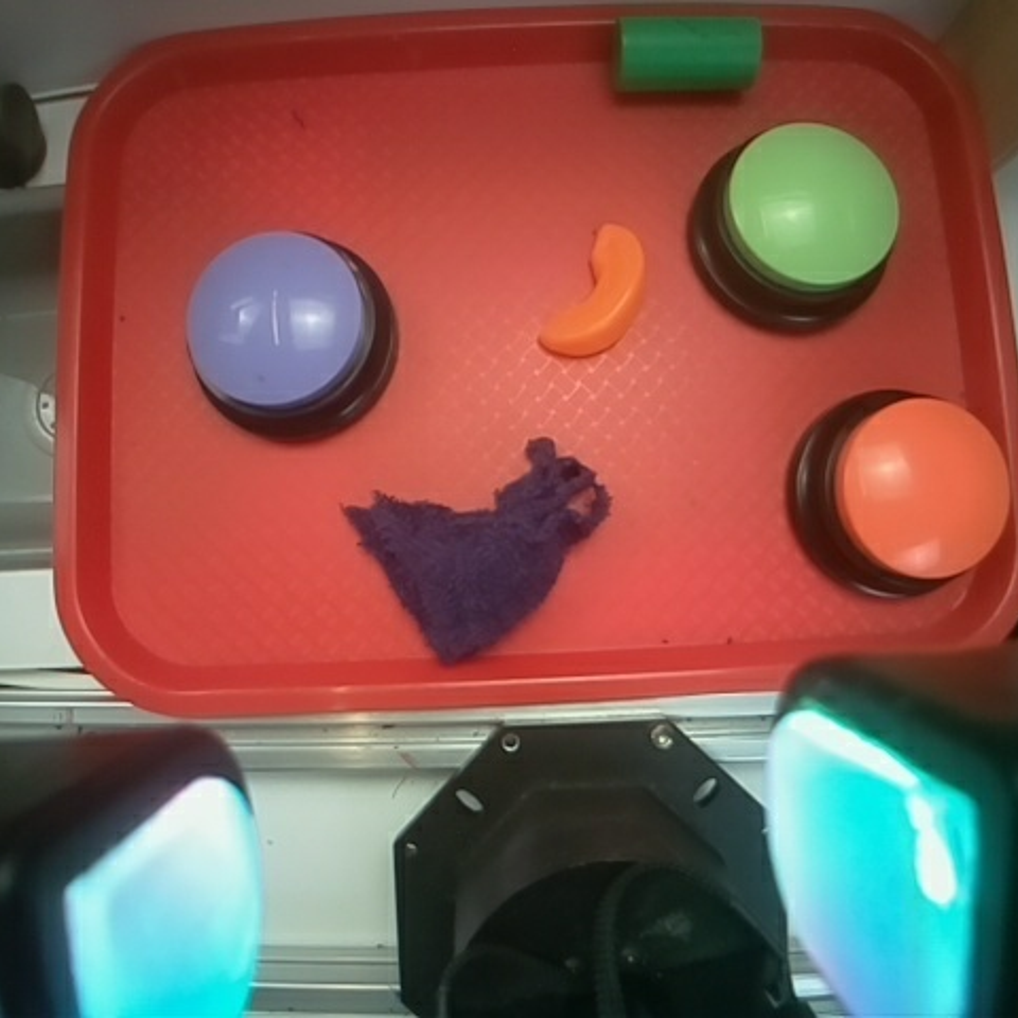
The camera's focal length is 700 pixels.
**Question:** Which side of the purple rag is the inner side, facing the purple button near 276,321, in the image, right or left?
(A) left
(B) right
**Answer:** A

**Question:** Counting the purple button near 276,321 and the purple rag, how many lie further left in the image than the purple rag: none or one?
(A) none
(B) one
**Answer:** B

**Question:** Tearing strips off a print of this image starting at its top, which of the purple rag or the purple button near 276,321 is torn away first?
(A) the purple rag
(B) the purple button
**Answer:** B

